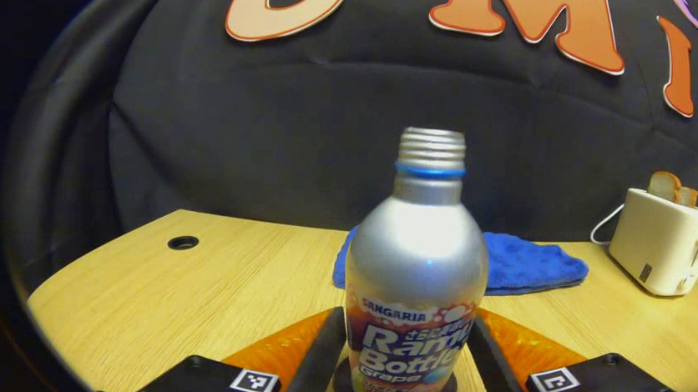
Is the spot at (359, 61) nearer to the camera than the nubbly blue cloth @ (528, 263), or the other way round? the nubbly blue cloth @ (528, 263)
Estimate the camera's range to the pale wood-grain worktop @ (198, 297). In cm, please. 24.5 centimetres
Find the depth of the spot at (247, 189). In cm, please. 48.9 centimetres
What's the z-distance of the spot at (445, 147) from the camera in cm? 8.3 centimetres
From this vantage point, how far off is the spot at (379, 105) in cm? 39.4 centimetres
